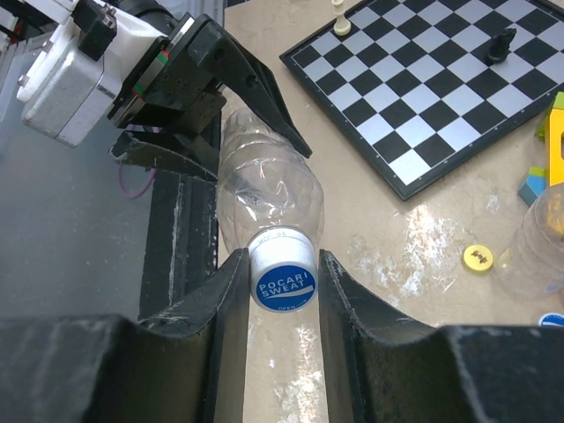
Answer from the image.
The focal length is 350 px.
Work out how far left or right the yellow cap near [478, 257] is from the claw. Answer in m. 0.203 m to the right.
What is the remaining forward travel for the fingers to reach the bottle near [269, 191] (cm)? 3.5 cm.
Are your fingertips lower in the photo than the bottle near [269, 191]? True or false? True.
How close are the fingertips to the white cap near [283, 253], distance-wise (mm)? 12 mm.
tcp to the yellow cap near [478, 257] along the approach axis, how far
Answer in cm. 11.9 cm.
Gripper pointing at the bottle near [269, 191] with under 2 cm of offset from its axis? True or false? True.
